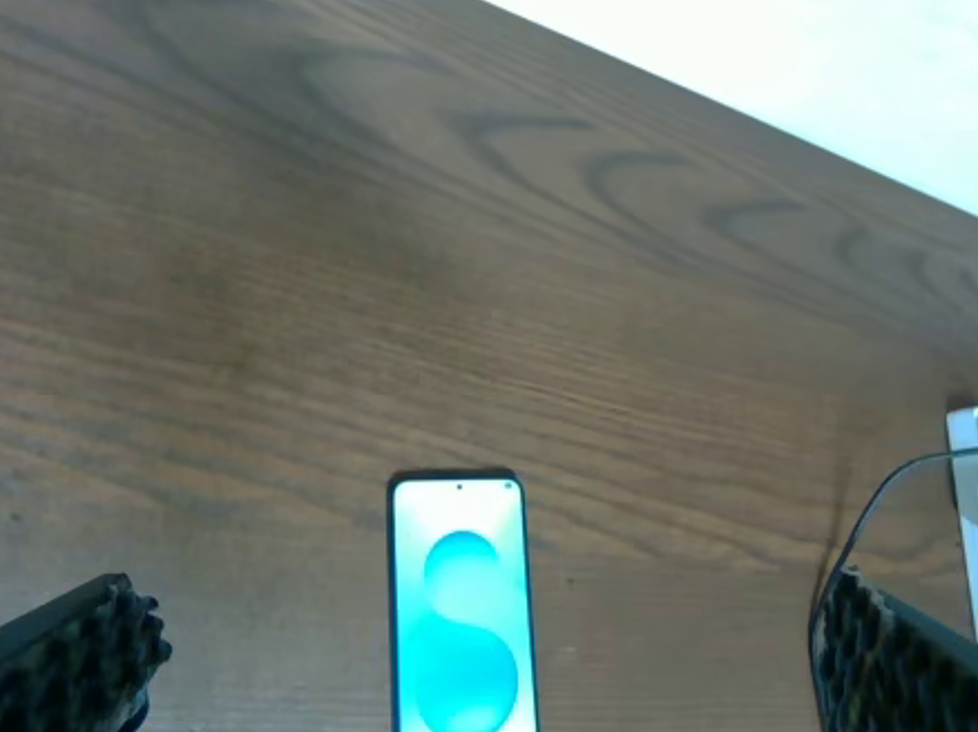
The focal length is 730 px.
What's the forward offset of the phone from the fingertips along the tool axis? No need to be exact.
~0.22 metres
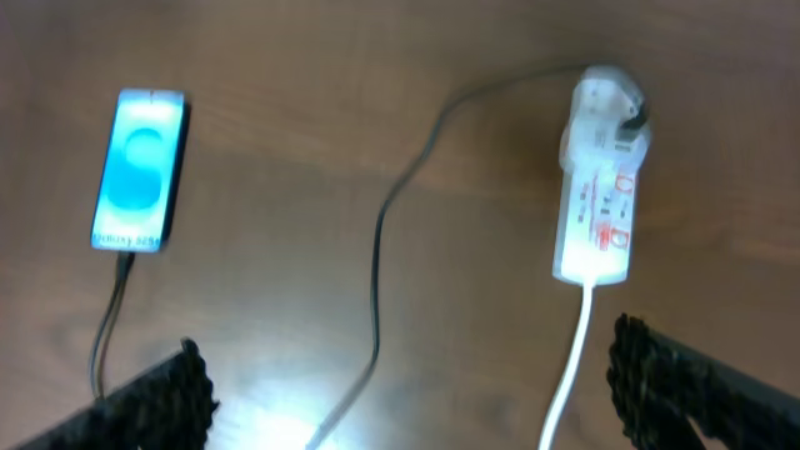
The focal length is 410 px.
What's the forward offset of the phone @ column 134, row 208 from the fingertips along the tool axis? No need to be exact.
~0.30 metres
